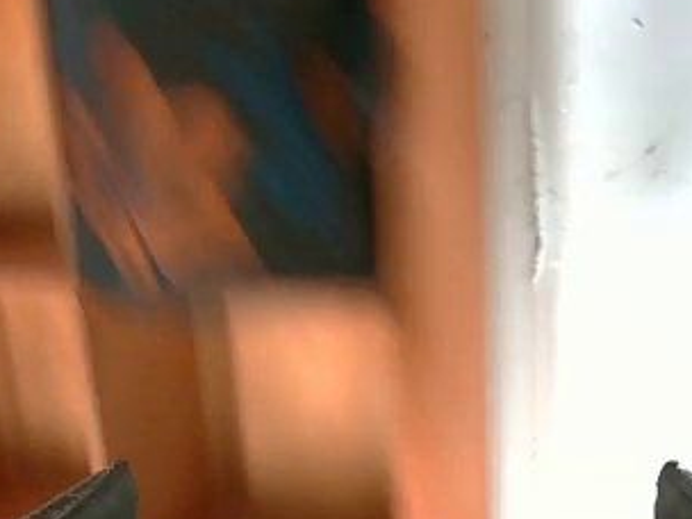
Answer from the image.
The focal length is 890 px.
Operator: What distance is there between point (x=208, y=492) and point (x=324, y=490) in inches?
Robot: 1.4 inches
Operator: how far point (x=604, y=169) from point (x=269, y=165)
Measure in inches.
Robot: 3.3 inches
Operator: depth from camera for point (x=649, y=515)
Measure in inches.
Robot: 8.9 inches
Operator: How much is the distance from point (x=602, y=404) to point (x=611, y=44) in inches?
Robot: 3.5 inches
